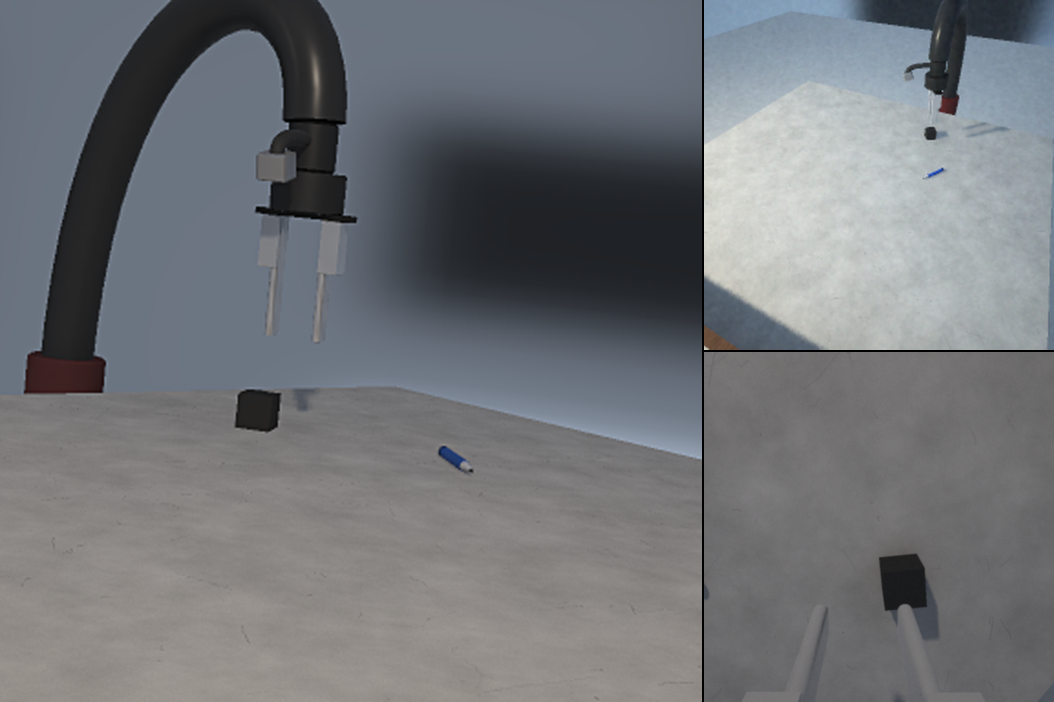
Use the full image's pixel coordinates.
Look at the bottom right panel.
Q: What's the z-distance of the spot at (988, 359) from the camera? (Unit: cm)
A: about 21.7 cm
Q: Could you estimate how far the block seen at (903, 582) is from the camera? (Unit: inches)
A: about 8.7 in
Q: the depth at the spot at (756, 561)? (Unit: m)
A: about 0.245 m
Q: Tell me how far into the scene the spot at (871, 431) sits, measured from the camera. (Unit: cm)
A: about 22.4 cm
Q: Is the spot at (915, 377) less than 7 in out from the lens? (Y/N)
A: N
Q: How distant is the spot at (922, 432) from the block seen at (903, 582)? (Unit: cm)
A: about 12.2 cm
